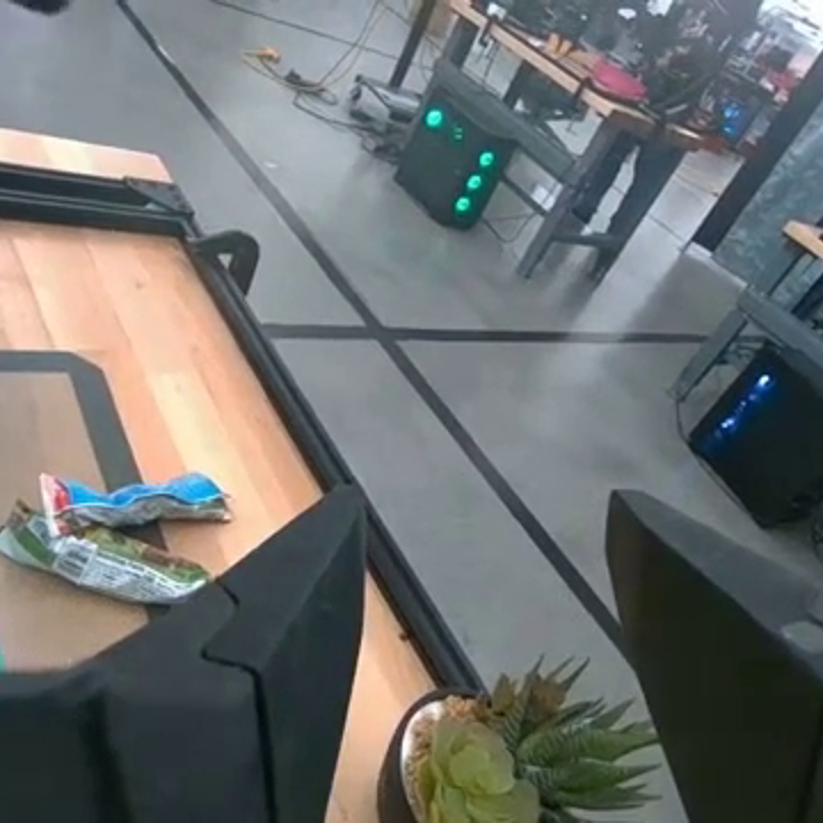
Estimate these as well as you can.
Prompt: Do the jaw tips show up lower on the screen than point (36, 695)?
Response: no

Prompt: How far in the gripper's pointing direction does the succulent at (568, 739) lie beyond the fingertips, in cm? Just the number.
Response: 19.4

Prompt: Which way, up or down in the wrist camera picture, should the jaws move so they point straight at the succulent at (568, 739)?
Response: down

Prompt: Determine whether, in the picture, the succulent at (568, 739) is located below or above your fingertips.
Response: below

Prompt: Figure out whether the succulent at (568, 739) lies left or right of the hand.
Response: right

